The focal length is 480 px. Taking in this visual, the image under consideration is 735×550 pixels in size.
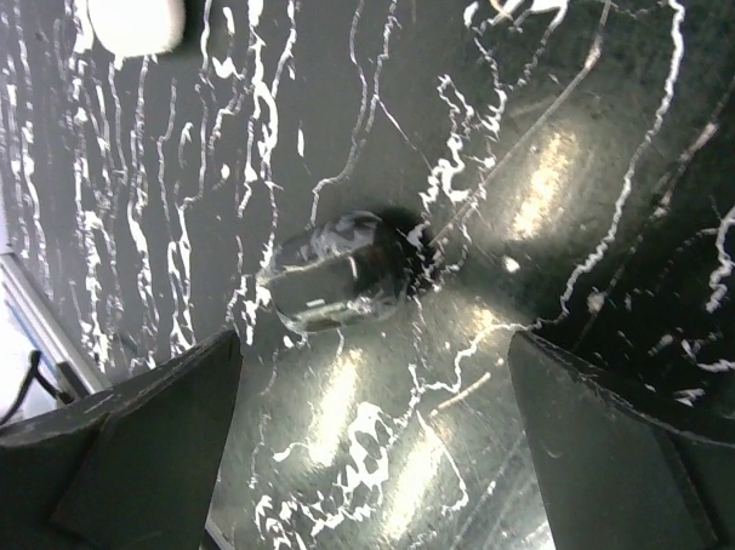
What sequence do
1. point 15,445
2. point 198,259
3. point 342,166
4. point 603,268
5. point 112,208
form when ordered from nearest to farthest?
point 15,445
point 603,268
point 342,166
point 198,259
point 112,208

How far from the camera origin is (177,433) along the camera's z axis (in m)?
0.104

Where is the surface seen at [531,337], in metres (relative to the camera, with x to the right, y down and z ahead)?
(0.046, 0.018, 0.133)

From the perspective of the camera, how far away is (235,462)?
301 millimetres

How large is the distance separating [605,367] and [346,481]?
0.467 feet

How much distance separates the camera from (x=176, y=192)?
27.6 centimetres

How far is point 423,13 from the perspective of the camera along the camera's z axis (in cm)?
14.8

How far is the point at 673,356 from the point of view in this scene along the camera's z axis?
0.122 metres

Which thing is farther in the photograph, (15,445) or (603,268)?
(603,268)

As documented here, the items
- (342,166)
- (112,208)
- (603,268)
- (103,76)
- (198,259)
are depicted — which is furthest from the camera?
(112,208)

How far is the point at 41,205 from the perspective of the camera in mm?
453

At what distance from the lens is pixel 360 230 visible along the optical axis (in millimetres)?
160

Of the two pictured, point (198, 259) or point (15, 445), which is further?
point (198, 259)

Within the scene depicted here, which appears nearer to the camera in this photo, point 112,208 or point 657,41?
point 657,41

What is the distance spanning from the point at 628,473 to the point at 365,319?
106 millimetres

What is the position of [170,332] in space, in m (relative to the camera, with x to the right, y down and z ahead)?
(-0.133, 0.039, 0.322)

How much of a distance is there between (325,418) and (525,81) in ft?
0.553

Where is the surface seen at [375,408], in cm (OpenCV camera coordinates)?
(0.3, 5.7, 20.3)

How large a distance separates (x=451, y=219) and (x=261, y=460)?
0.645 feet

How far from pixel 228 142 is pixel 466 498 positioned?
0.191m

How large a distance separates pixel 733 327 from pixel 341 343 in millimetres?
140

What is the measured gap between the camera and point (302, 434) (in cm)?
24.3

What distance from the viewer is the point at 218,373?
13.0cm
